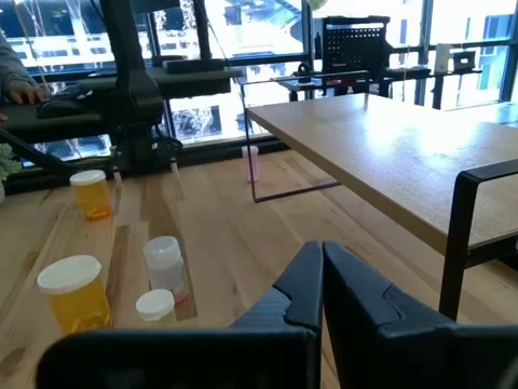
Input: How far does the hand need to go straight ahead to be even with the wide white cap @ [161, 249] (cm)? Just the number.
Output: 19.0
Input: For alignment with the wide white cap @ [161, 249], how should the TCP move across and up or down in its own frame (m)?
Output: left 0.133; down 0.105
